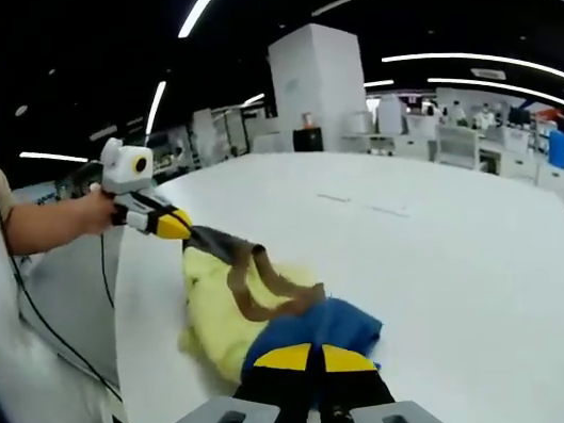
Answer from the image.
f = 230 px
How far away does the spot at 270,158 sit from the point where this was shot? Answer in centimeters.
Looks like 148.9 centimeters.
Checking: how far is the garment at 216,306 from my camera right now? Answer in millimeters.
155 millimeters from the camera.
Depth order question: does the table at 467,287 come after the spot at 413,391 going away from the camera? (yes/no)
yes
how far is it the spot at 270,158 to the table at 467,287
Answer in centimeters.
approx 139.6 centimeters
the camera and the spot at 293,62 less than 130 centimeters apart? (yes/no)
no
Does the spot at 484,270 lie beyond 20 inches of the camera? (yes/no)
no
